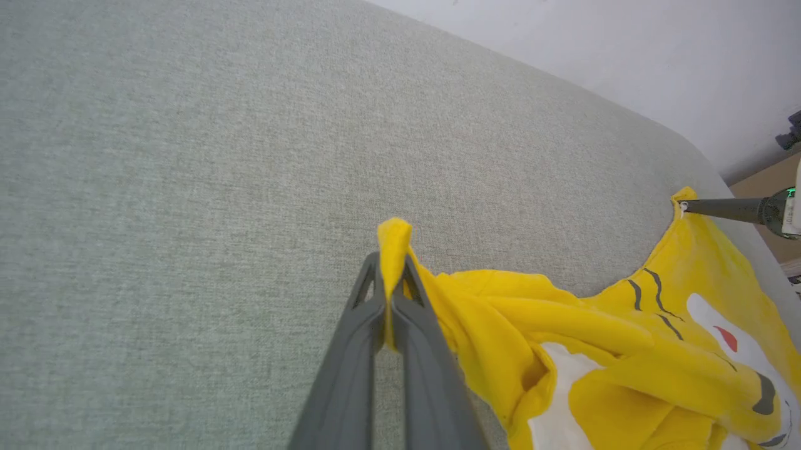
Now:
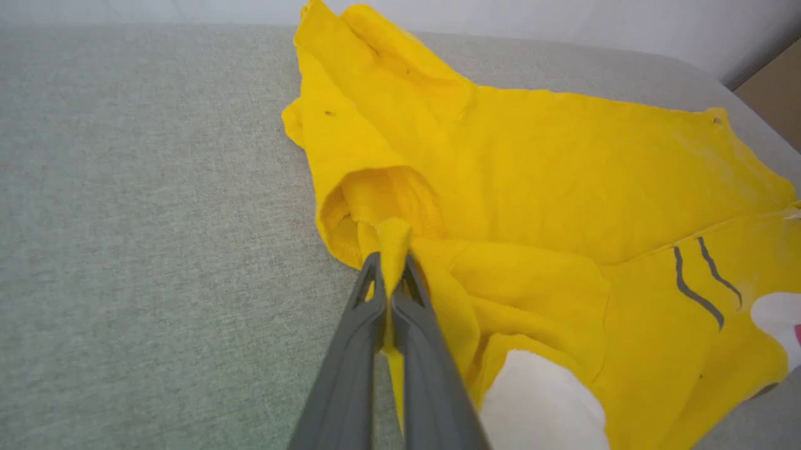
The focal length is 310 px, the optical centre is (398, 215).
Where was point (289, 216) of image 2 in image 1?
[317, 100]
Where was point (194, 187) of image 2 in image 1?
[256, 61]
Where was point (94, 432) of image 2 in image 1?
[148, 166]
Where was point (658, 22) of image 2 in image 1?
[670, 96]
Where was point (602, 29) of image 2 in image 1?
[618, 87]
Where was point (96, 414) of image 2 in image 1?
[153, 157]
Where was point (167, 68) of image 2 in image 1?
out of view
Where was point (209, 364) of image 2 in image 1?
[237, 158]
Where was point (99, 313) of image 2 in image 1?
[171, 105]
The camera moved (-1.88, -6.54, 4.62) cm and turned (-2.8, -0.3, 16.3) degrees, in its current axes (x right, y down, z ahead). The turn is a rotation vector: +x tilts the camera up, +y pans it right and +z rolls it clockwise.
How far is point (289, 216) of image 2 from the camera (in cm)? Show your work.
Match in image 1: (317, 100)
Lens distortion: small
Corrected for the turn = (317, 100) rotated by (2.8, 0.3, -16.3) degrees = (286, 111)
Disparity in y = 111 − 216 = -105 px
Pixels from centre = 111 − 215 = -104 px
Depth = (focal length × move down − pixels from centre × move ahead) / disparity = (310 × (-6.54) − (-104) × 4.62) / (-105) = (-2027.4 − (-480.48)) / (-105) = -1546.92 / (-105) = 14.7 cm
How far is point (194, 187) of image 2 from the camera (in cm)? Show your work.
Match in image 1: (256, 61)
Lens distortion: small
Corrected for the turn = (256, 61) rotated by (2.8, 0.3, -16.3) degrees = (214, 90)
Disparity in y = 90 − 187 = -97 px
Pixels from centre = 90 − 215 = -125 px
Depth = (focal length × move down − pixels from centre × move ahead) / disparity = (310 × (-6.54) − (-125) × 4.62) / (-97) = (-2027.4 − (-577.5)) / (-97) = -1449.9 / (-97) = 14.9 cm
